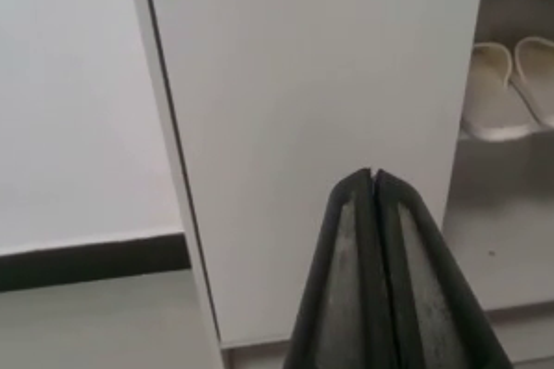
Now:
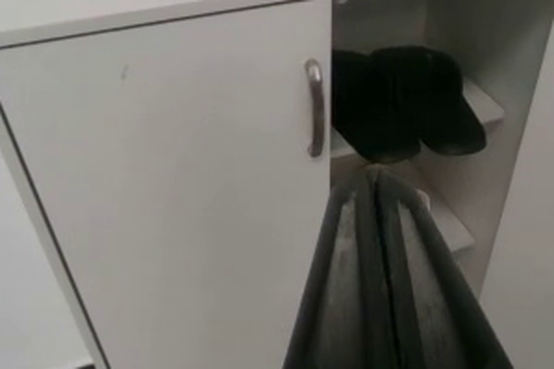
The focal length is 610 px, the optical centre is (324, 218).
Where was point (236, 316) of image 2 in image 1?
[344, 111]
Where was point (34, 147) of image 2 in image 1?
out of view
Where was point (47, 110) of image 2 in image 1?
out of view
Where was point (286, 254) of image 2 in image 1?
[420, 25]
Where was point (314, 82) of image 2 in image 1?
out of view
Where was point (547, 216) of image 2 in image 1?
out of view
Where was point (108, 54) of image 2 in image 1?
out of view
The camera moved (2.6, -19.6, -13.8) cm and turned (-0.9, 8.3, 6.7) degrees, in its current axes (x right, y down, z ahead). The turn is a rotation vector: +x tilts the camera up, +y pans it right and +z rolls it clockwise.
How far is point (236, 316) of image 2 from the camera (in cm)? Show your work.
Same point in image 1: (344, 111)
Lens distortion: small
Corrected for the turn = (344, 111) rotated by (0.9, -8.3, -6.7) degrees = (242, 104)
Shift in y = 104 - 316 = -212 px
Pixels from centre = 104 - 218 = -114 px
Depth = (focal length · move down - pixels from centre · move ahead) / shift = (610 · (-19.6) - (-114) · (-13.8)) / (-212) = (-11956 - 1573.2) / (-212) = -13529.2 / (-212) = 63.8 cm
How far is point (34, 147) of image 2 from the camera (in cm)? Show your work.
Same point in image 1: out of view, so can't triangulate
Depth ≈ 42.6 cm
